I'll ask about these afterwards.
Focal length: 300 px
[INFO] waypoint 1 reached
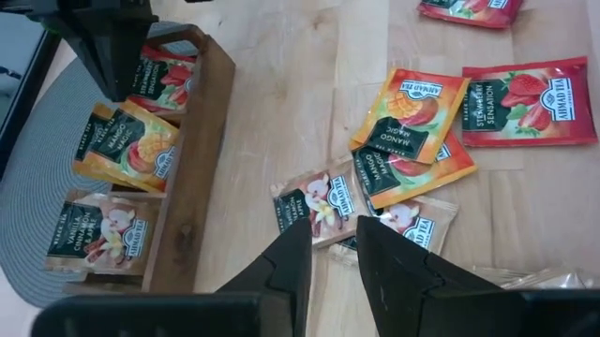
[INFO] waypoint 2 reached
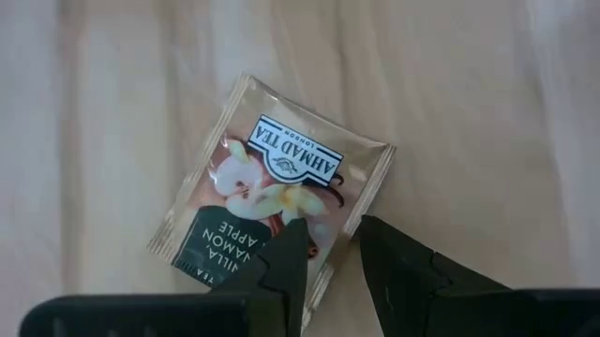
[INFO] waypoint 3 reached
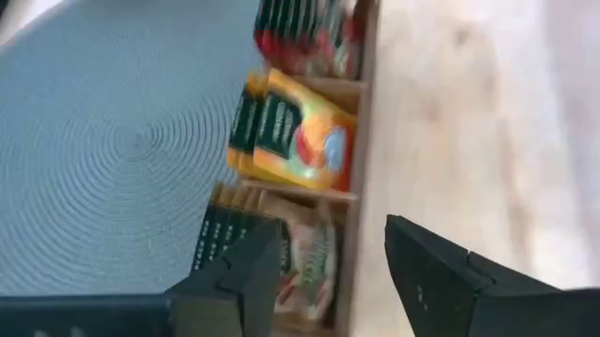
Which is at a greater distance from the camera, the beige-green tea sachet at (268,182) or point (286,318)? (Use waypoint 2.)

beige-green tea sachet at (268,182)

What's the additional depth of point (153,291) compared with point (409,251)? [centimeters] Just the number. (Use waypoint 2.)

3.6

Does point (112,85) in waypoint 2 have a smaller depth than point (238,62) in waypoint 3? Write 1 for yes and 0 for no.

1

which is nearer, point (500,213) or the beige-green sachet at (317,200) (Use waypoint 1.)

point (500,213)

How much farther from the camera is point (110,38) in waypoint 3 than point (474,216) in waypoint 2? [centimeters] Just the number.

20.6

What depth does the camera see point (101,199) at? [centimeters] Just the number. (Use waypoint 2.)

11.5

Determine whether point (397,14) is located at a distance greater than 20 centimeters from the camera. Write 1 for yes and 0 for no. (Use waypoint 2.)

0

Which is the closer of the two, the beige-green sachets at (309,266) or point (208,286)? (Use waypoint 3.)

point (208,286)

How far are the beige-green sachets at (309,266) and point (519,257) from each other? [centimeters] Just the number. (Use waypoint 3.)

14.9

